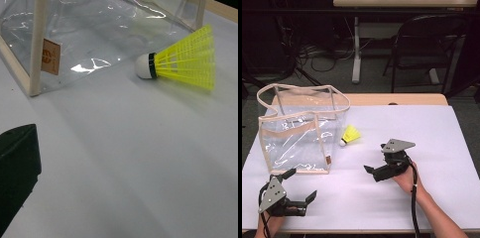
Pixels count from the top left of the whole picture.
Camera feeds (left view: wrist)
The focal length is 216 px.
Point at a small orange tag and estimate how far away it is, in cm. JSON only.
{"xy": [50, 57], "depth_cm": 20.4}
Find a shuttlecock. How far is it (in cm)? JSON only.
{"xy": [183, 61], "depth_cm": 20.9}
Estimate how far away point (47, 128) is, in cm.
19.5
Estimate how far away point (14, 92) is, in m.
0.23
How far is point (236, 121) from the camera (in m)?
0.20
